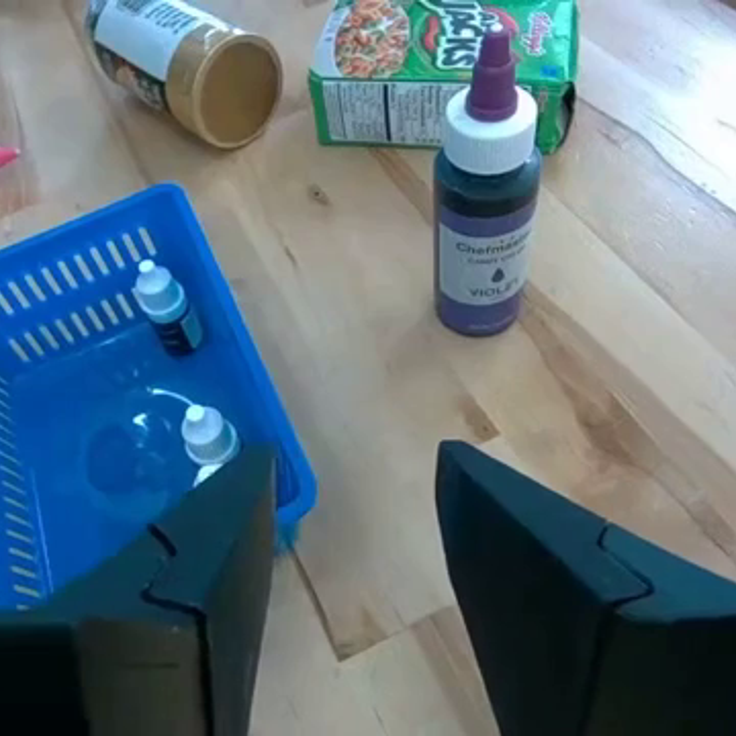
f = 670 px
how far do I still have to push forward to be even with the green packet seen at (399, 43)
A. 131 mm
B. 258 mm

B

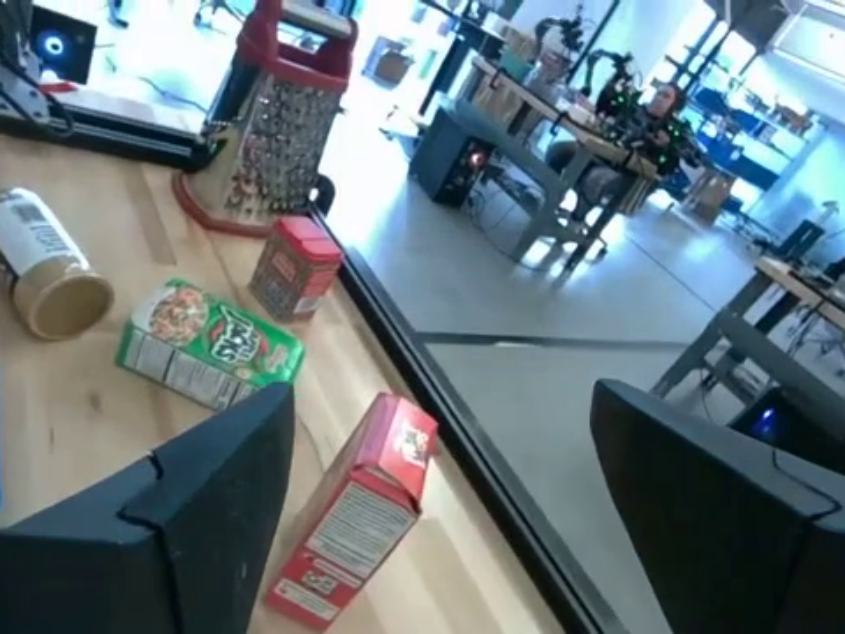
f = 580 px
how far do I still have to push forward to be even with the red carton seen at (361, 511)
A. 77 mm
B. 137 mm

B

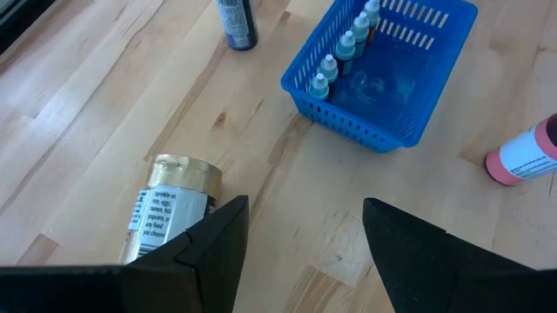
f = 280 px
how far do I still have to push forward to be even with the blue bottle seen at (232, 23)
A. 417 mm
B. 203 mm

B

